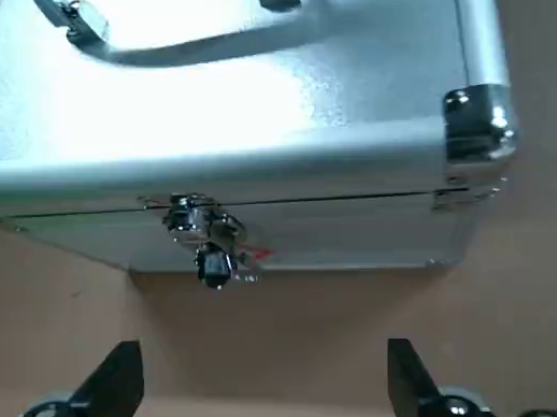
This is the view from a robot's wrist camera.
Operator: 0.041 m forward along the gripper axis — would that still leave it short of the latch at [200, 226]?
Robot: nope
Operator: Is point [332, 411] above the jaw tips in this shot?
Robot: nope
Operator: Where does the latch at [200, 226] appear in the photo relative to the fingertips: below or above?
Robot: above
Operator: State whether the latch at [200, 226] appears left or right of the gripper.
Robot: left
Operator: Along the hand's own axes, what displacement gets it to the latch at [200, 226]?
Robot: left 0.030 m; up 0.040 m; forward 0.025 m
